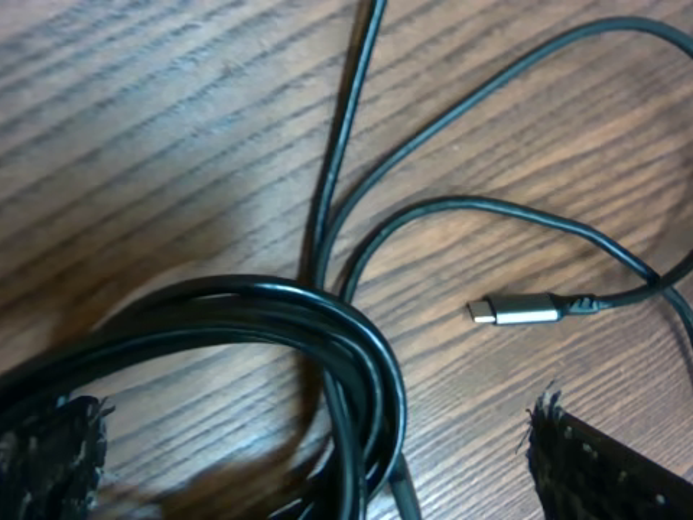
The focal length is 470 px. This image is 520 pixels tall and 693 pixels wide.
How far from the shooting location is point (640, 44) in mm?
178

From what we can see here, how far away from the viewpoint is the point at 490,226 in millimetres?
165

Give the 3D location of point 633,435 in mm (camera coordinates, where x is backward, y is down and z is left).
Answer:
(-207, 76, -124)

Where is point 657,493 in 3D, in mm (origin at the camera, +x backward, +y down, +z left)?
(-63, 31, -41)

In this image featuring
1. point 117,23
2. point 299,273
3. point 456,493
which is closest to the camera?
point 117,23

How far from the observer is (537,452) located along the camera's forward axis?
9.5 cm

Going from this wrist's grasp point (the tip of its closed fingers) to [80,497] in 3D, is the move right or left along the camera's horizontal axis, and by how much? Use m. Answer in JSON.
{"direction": "left", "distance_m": 0.044}

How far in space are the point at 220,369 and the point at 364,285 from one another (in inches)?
2.01

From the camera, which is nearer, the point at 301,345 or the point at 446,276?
the point at 301,345

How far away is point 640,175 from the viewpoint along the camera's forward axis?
18.7cm

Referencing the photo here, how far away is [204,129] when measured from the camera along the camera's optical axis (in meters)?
0.127

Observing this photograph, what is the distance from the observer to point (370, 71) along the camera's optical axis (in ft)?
0.464

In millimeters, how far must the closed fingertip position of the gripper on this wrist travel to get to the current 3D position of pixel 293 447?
61

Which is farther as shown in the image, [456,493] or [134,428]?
[456,493]

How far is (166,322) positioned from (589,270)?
155mm

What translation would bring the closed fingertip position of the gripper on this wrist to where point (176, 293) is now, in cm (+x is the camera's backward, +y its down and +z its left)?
(-2.7, -2.5, 4.0)

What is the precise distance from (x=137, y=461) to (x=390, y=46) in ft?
0.470

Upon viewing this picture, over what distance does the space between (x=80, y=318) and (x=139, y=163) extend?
44 millimetres

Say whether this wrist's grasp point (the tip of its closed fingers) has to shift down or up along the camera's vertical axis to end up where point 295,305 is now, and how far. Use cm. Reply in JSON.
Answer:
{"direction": "up", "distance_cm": 2.2}

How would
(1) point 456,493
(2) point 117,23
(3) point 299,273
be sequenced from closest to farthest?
1. (2) point 117,23
2. (3) point 299,273
3. (1) point 456,493

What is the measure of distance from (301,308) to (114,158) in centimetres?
6.3

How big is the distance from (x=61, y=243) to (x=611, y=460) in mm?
127

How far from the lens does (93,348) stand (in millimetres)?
108

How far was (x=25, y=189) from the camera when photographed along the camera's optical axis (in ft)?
0.371

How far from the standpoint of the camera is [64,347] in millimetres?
108

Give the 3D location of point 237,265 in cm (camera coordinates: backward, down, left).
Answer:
(-13.5, 0.1, 3.2)
